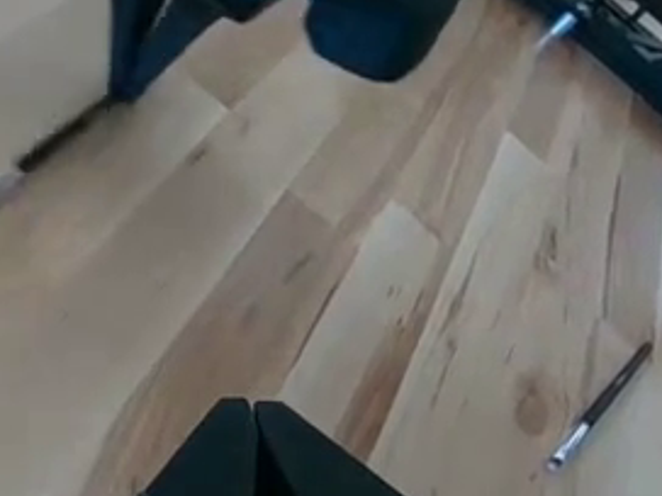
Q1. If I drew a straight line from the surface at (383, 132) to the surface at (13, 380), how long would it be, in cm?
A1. Roughly 26.3 centimetres.

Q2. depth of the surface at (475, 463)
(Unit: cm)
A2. The surface at (475, 463) sits about 33.5 centimetres away.

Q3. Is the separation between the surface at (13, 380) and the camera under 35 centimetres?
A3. Yes.

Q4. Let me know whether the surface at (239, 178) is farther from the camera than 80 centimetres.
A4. No.

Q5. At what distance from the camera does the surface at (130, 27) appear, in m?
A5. That's 0.311 metres.

